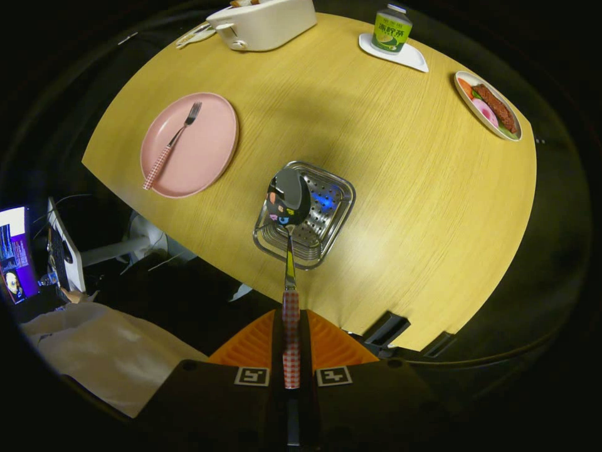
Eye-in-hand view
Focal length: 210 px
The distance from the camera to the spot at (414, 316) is 11 inches.
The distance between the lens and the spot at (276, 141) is 11 inches.
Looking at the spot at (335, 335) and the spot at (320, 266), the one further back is the spot at (320, 266).
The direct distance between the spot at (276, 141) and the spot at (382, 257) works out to 10 inches.
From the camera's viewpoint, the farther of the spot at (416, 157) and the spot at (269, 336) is the spot at (416, 157).
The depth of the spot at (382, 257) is 11 inches.
